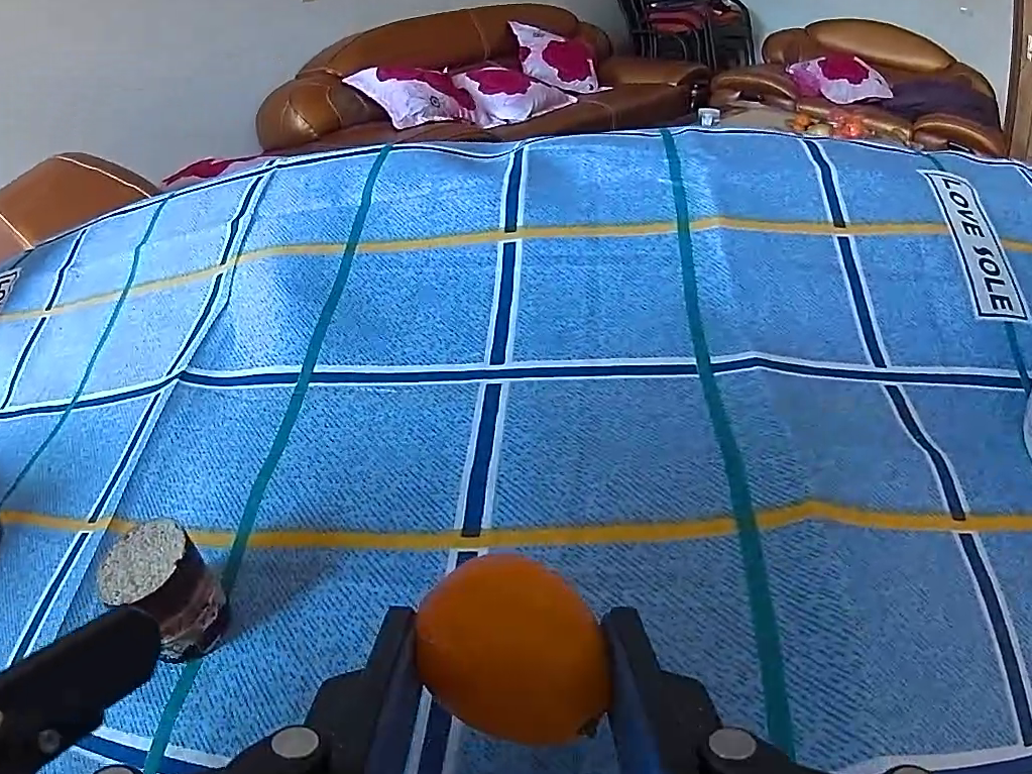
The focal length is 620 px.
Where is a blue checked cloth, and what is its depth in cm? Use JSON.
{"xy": [389, 367], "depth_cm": 23.7}
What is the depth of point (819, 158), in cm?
25.4
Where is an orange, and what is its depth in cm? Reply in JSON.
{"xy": [507, 641], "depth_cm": 10.3}
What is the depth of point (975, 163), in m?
0.246
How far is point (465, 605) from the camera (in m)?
0.109
